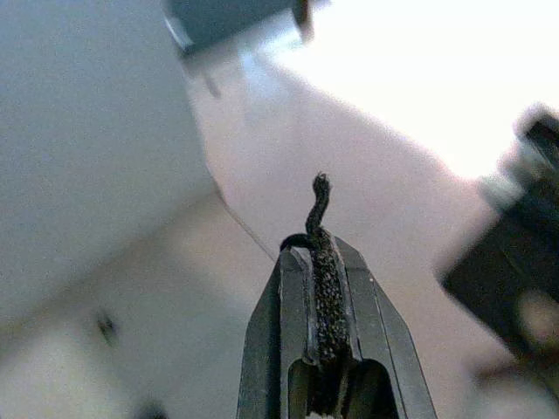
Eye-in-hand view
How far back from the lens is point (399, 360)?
~6.8 centimetres.

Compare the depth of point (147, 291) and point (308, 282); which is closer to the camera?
Point (308, 282).

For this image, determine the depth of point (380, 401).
~6.6 centimetres.

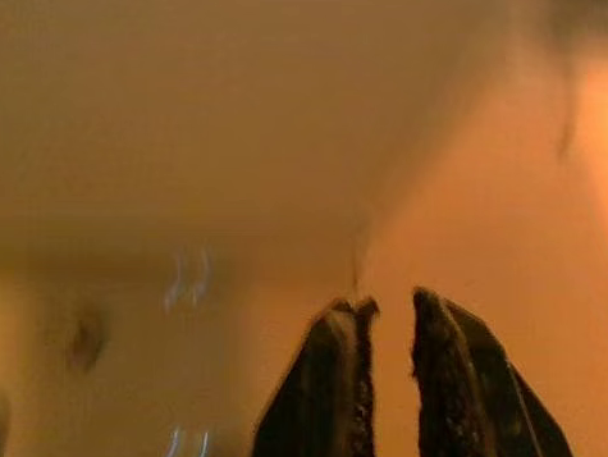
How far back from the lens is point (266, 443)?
~7.5 centimetres.

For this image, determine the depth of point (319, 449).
~7.1 centimetres.

